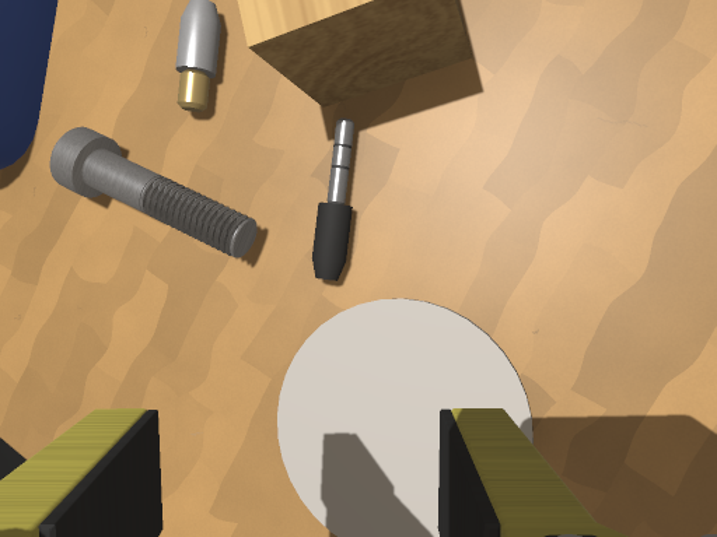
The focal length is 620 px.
Q: How far away does the plug at (x=335, y=211) sit from the point where this was shot?
A: The depth is 21.1 cm.
Q: How far is the bolt at (x=147, y=192) from where the picture was taken?
A: Depth: 22.3 cm.
Q: Point (x=212, y=298): more than 40 cm from the lens or not? True or false?
A: False
Q: What's the z-distance of the coaster at (x=385, y=411) from the camera?
A: Maybe 21.3 cm.
Q: How far back from the lens is point (x=143, y=41)?
A: 24.8 cm.
Q: Is it point (x=140, y=224) or point (x=408, y=42) that's closer to the camera?
A: Point (x=408, y=42).
